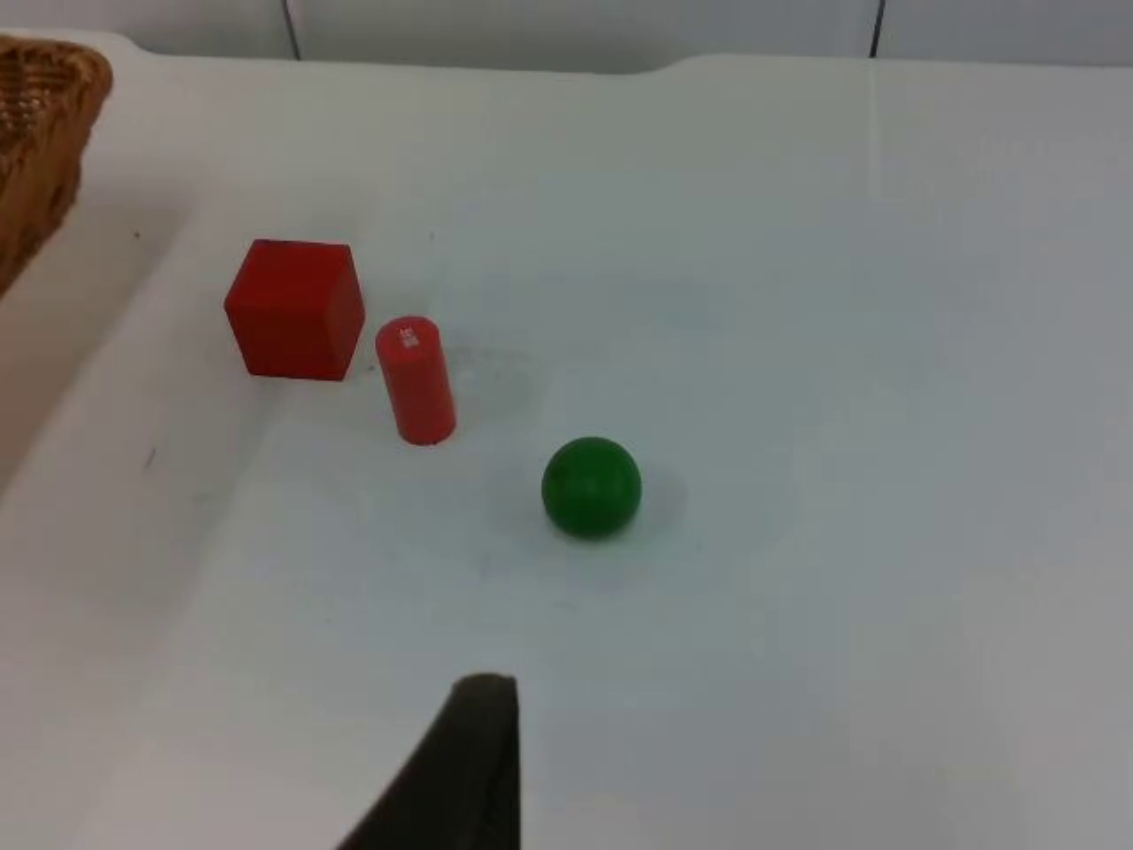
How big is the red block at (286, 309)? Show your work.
True size ≈ 7.0 cm
Edges: (225, 305), (363, 314)
Size in the image = √((363 − 225)² + (314 − 305)²) = 138 px
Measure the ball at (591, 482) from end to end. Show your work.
True size ≈ 4.3 cm
Edges: (591, 436), (591, 537)
Size in the image = 537 − 436 = 101 px
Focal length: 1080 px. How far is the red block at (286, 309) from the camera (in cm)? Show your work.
Distance from the camera = focal length × true size / size in the image = 1080 × 7.0 / 138 = 54.8 cm
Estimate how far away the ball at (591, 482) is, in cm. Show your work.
Distance from the camera = focal length × true size / size in the image = 1080 × 4.3 / 101 = 46.0 cm
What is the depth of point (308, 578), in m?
0.458
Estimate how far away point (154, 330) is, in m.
0.564
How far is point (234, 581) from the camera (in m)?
0.459
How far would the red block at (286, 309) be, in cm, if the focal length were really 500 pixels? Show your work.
Distance from the camera = focal length × true size / size in the image = 500 × 7.0 / 138 = 25.4 cm
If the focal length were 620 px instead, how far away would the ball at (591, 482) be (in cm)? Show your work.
Distance from the camera = focal length × true size / size in the image = 620 × 4.3 / 101 = 26.4 cm
